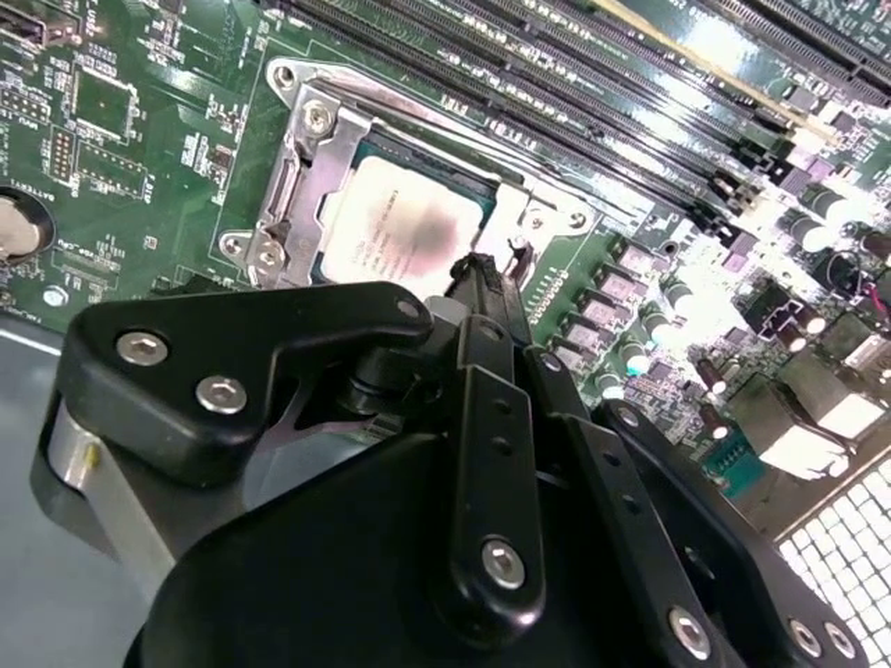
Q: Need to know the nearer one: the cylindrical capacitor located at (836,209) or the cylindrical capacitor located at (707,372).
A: cylindrical capacitor located at (836,209)
